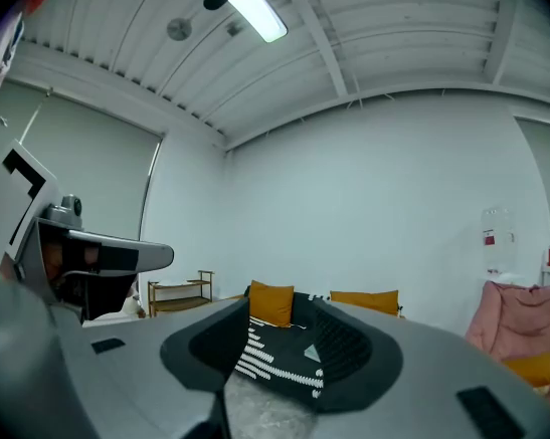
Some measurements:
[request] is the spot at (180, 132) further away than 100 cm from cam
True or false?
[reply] True.
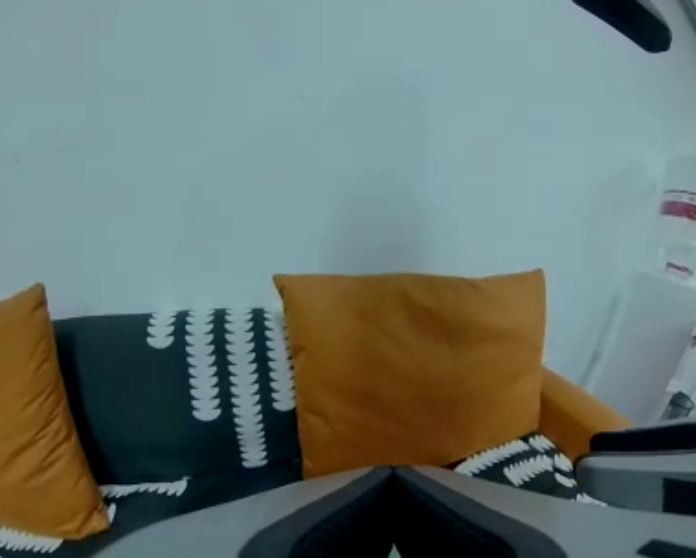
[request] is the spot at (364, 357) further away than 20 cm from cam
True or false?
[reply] True.
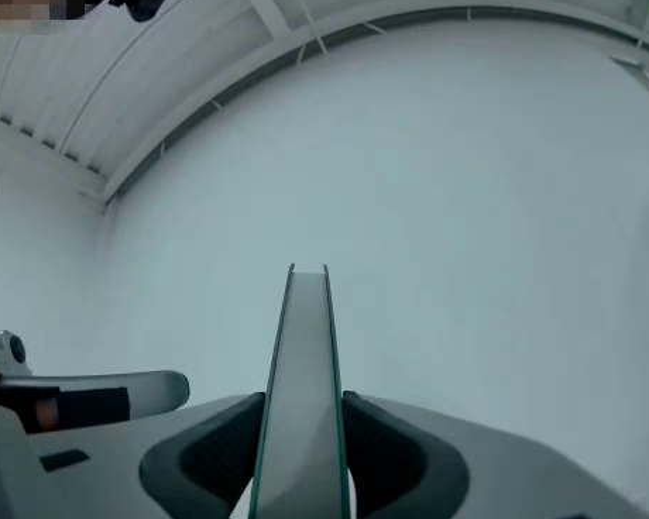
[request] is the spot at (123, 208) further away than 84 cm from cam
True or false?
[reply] True.
